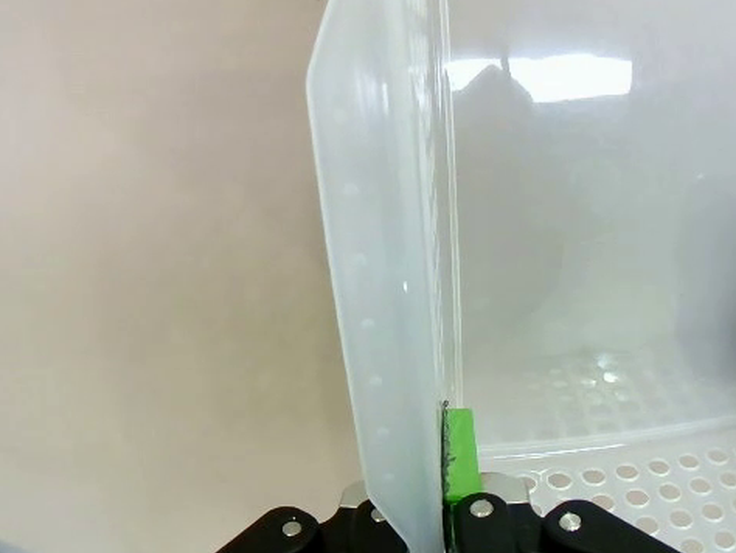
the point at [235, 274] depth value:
0.20 m
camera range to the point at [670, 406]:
0.20 m
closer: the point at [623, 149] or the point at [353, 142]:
the point at [353, 142]
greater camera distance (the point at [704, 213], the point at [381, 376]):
the point at [704, 213]
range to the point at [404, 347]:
0.08 m
